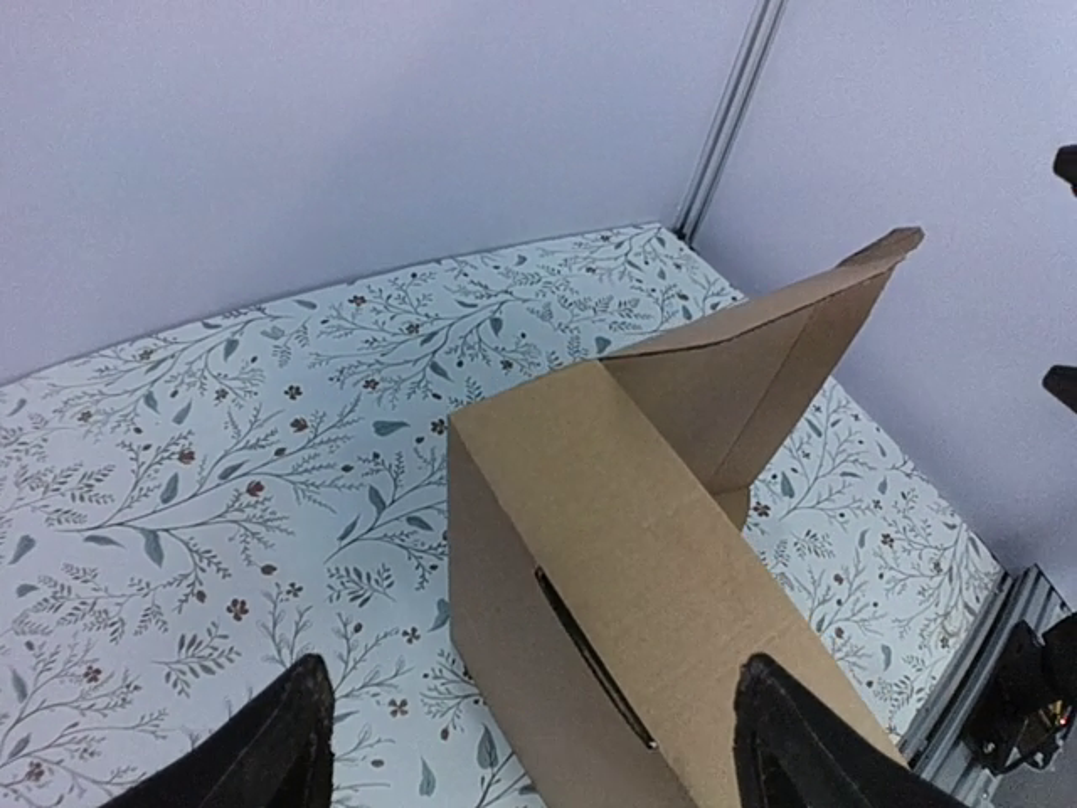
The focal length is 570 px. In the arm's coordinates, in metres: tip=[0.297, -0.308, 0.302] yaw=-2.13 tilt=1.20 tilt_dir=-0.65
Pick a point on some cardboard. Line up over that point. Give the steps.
Cardboard: pixel (615, 601)
Where the gripper would land: (432, 790)
Gap right in the image ≈ 0.032 m
Gap up in the image ≈ 0.037 m
Image right, in the arm's axes = (cos(yaw), sin(yaw)) = (cos(-2.13), sin(-2.13)) = (-0.531, -0.848)
Image up, in the arm's axes = (-sin(yaw), cos(yaw)) = (0.848, -0.531)
Move = gap right * image right + gap up * image up = 0.032 * (-0.531, -0.848) + 0.037 * (0.848, -0.531) = (0.014, -0.047) m
Target = tip + move = (0.297, -0.308) + (0.014, -0.047) = (0.311, -0.355) m
Distance to move = sqrt(0.014^2 + (-0.047)^2) = 0.049 m
Already lined up (within 0.02 m)? 0.049 >= 0.02, so no
